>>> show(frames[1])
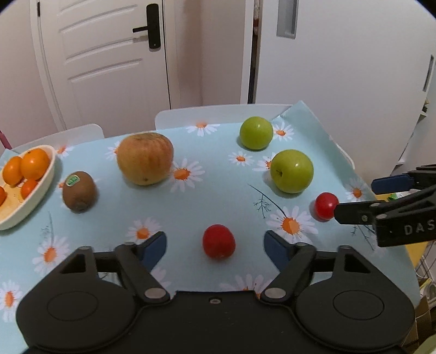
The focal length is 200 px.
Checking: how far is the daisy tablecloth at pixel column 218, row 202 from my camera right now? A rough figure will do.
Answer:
Around 24 centimeters
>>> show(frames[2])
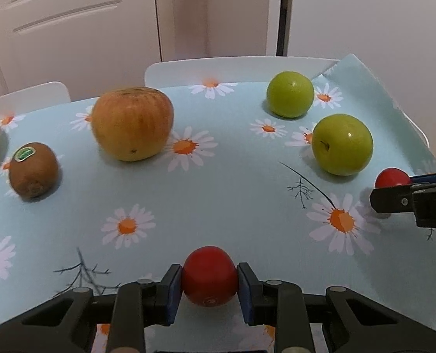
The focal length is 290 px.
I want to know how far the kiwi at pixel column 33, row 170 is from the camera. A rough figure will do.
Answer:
Around 21 centimeters
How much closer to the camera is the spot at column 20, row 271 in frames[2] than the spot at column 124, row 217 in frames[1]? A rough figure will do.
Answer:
5 centimeters
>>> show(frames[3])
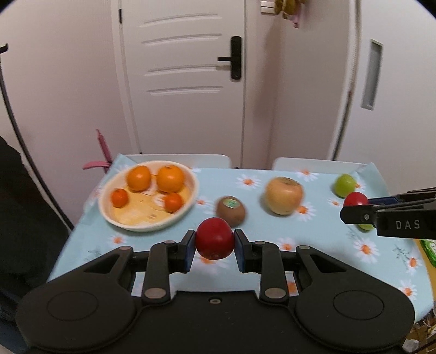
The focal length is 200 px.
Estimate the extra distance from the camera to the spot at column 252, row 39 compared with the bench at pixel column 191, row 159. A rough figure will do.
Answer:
Around 47 centimeters
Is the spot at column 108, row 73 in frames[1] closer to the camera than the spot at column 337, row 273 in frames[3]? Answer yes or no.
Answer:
No
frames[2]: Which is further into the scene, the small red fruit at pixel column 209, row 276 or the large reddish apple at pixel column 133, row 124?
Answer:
The large reddish apple
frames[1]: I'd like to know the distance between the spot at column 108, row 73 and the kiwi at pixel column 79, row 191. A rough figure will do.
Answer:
Around 111 centimeters
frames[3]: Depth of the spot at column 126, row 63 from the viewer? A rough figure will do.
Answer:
Around 107 centimeters
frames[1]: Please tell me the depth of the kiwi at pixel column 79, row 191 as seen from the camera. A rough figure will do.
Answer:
Around 21 centimeters
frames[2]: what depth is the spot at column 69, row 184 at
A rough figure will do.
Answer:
Around 24 centimeters
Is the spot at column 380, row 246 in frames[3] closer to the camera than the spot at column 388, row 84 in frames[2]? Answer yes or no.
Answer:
Yes
